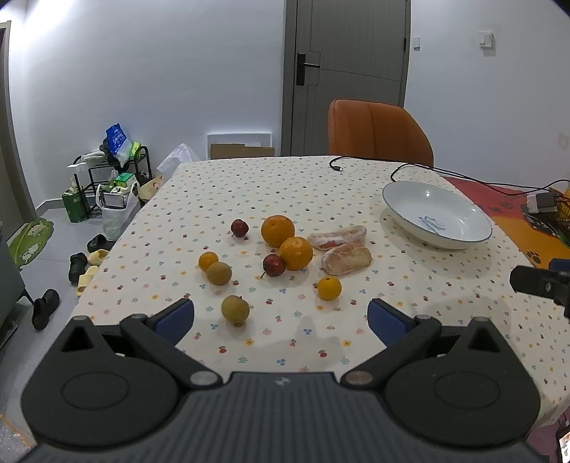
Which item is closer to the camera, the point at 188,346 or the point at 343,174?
the point at 188,346

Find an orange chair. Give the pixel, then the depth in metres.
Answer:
(379,134), 0.830 metres

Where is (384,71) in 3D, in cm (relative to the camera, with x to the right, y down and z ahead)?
(71.3, -117.0, 149.1)

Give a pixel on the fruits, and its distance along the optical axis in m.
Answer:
(285, 249), 0.299 m

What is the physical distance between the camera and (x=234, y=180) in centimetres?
53.1

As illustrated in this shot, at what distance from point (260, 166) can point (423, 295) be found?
1.506 feet

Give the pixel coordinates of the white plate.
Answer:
(436,214)

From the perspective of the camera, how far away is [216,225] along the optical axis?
38.8 cm

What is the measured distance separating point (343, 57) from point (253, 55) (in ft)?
1.963

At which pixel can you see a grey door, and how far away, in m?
(351,78), 1.531 m

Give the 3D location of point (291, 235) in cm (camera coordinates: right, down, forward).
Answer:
(1.1, -0.4, 33.8)

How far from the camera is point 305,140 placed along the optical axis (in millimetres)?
1776

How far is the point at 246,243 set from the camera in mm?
353

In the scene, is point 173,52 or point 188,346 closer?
point 188,346

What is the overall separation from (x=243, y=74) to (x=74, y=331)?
5.951 ft

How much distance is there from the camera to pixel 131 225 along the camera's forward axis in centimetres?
38.2

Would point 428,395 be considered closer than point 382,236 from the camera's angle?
Yes

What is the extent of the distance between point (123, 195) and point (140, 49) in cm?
105.0

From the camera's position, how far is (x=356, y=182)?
21.36 inches

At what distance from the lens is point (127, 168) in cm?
162.6

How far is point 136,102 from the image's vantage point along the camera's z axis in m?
1.505
